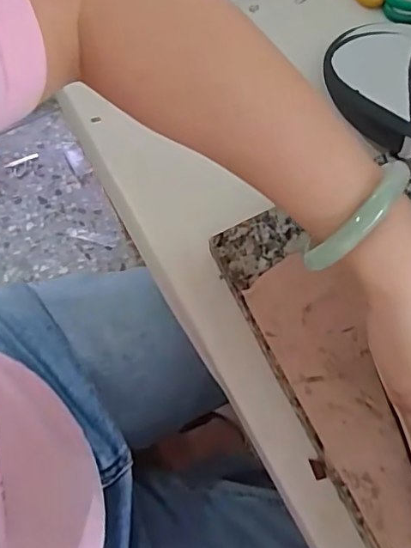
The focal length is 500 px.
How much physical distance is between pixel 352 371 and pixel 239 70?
21.2 cm

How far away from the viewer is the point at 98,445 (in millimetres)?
446

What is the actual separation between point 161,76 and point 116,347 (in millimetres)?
313

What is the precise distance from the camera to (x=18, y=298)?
1.650 ft

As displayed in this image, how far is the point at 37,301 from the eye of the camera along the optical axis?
1.610 feet

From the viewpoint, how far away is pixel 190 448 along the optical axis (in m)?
0.789

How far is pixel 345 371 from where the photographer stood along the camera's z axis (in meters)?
0.340

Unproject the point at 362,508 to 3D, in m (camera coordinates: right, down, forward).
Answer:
(0.090, 0.125, 0.318)

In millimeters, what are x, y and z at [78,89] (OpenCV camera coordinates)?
(-114, -168, 434)

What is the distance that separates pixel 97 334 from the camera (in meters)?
0.486

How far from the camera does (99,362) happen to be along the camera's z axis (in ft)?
1.581

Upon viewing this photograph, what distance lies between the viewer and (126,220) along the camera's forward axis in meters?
0.445

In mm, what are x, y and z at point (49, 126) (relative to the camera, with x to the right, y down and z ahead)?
(-408, -395, 1290)

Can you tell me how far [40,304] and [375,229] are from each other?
0.354 metres

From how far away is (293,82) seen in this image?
218 millimetres

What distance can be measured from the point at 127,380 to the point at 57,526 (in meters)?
0.131
